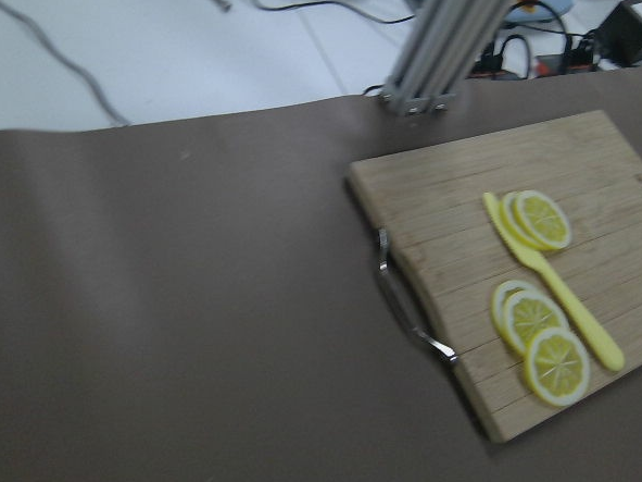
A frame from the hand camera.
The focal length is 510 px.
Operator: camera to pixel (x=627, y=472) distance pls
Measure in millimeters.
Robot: 386 mm
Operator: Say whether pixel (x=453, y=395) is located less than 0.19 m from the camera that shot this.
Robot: No
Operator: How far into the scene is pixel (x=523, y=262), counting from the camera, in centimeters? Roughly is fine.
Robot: 43 cm
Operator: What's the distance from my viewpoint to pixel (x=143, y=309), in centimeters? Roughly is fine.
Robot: 34 cm
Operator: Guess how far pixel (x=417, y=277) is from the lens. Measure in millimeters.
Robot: 401 mm
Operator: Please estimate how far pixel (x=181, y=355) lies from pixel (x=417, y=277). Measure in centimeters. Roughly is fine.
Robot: 19 cm
